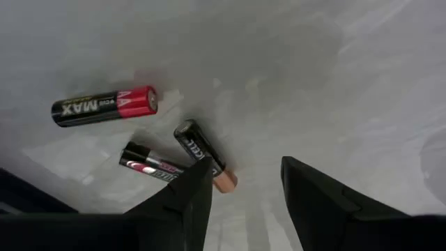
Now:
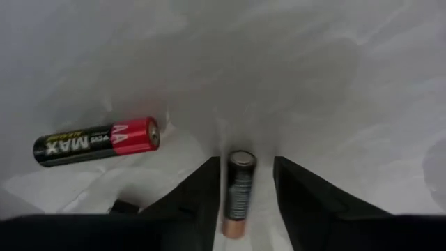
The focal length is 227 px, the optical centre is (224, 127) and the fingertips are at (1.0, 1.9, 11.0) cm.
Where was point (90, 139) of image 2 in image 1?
[98, 102]
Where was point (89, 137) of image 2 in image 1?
[98, 100]
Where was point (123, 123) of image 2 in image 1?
[127, 89]
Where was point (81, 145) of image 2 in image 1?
[91, 107]
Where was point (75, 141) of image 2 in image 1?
[86, 104]
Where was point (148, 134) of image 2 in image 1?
[147, 99]
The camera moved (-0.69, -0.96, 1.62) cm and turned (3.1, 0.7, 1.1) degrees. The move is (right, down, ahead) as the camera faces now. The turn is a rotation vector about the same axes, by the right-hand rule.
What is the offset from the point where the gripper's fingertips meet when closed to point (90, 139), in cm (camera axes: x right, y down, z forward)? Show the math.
Match in image 1: (98, 102)
Lens distortion: small
Without the rotation = (98, 102) rotated by (-3.1, -0.7, -1.1) degrees = (95, 117)
Shift in y = 117 - 139 = -22 px
Pixels from centre = 117 - 127 = -10 px
Depth = (focal length * move down - pixels from centre * move ahead) / shift = (227 * (-0.96) - (-10) * 1.62) / (-22) = (-217.92 - (-16.2)) / (-22) = -201.72 / (-22) = 9.2 cm
Right of the camera = (x - centre x) * depth / focal length = (90 - 224) * 9.2 / 227 = -5.4 cm
Down from the camera = (y - centre y) * depth / focal length = (139 - 127) * 9.2 / 227 = 0.5 cm
From the fingertips = (right, down, depth) - fingertips = (-5.4, 0.5, 9.2) - (1.0, 1.9, 11.0) = (-6.4, -1.4, -1.8) cm
Between the fingers? no
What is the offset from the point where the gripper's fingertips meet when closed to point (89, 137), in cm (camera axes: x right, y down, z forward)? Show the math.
Match in image 1: (98, 100)
Lens distortion: small
Without the rotation = (98, 100) rotated by (-3.1, -0.7, -1.1) degrees = (95, 115)
Shift in y = 115 - 137 = -22 px
Pixels from centre = 115 - 127 = -12 px
Depth = (focal length * move down - pixels from centre * move ahead) / shift = (227 * (-0.96) - (-12) * 1.62) / (-22) = (-217.92 - (-19.44)) / (-22) = -198.48 / (-22) = 9.0 cm
Right of the camera = (x - centre x) * depth / focal length = (89 - 224) * 9.0 / 227 = -5.4 cm
Down from the camera = (y - centre y) * depth / focal length = (137 - 127) * 9.0 / 227 = 0.4 cm
From the fingertips = (right, down, depth) - fingertips = (-5.4, 0.4, 9.0) - (1.0, 1.9, 11.0) = (-6.4, -1.5, -2.0) cm
Between the fingers? no
